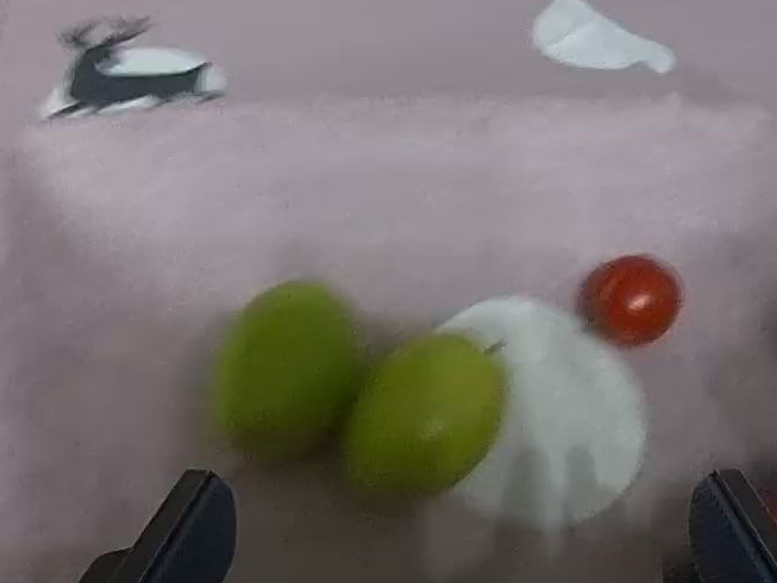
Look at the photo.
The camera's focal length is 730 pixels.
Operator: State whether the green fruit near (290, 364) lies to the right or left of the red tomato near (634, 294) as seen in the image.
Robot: Left.
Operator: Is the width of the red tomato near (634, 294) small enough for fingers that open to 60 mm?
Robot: Yes.
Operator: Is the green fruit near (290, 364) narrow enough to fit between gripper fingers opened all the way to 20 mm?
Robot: No.
